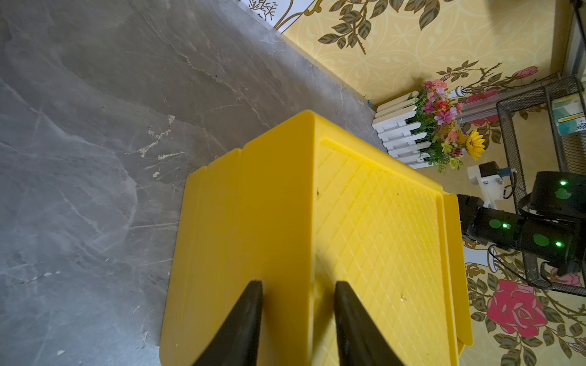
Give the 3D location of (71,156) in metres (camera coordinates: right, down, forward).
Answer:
(-0.213, -0.019, 0.194)

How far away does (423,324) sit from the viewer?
5.85 inches

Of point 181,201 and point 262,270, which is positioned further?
point 181,201

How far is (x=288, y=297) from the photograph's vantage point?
0.084m

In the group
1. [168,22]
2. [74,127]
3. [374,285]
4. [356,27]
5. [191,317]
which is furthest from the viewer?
[356,27]

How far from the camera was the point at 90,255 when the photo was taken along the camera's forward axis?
19.5cm

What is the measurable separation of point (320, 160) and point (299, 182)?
0.014m

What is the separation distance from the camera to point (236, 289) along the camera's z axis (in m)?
0.115

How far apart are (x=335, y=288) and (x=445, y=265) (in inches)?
6.09

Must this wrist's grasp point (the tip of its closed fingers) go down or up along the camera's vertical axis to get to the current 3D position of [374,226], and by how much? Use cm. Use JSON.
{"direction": "up", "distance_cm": 2.3}

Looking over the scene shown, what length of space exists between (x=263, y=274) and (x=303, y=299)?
28mm

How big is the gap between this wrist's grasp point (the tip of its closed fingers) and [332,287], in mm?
18

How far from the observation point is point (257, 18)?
371 mm

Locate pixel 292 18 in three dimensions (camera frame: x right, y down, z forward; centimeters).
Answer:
(-0.3, -28.7, 39.3)

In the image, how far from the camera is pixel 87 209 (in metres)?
0.197

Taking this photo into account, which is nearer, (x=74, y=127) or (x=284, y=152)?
(x=284, y=152)

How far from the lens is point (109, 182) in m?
0.210

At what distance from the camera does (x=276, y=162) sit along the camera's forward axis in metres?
0.105

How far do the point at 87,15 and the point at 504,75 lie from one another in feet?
2.625

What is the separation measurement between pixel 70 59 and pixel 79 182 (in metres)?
0.115

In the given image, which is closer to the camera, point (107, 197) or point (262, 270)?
point (262, 270)

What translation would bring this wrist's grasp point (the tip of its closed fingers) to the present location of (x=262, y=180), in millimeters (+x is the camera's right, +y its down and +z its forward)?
(-17, -49, 18)

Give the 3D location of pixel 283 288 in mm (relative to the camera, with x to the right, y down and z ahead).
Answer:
(-4, 44, 87)

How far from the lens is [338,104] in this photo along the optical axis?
0.498m

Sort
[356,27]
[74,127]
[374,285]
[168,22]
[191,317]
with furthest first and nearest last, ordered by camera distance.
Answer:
[356,27], [168,22], [74,127], [191,317], [374,285]

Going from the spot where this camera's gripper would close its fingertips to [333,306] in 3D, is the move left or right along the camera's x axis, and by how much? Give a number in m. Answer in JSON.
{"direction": "right", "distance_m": 0.017}

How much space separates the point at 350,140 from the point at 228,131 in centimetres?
23.6
